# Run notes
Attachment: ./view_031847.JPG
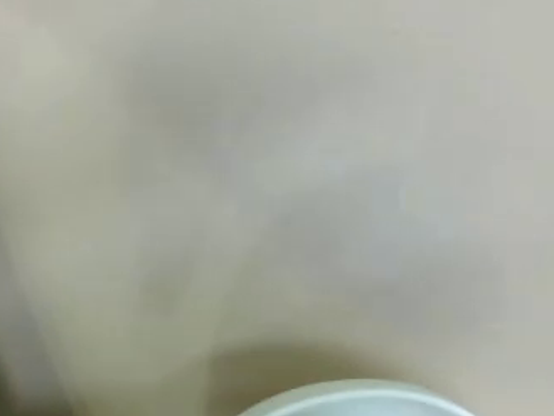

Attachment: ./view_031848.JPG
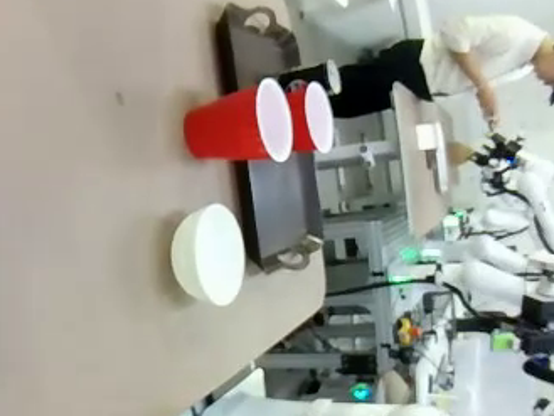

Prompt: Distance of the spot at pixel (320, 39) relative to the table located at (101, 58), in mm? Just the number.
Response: 4540

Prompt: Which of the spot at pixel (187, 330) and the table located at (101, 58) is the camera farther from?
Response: spot at pixel (187, 330)

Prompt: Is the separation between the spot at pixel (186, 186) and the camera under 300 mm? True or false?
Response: false

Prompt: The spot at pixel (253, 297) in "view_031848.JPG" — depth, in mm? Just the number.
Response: 897

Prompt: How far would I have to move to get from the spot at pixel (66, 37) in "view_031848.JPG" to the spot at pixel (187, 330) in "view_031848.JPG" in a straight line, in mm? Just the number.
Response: 367

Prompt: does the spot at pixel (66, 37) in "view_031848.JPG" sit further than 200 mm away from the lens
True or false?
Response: true

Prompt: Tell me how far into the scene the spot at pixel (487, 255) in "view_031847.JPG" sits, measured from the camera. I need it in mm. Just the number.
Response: 213

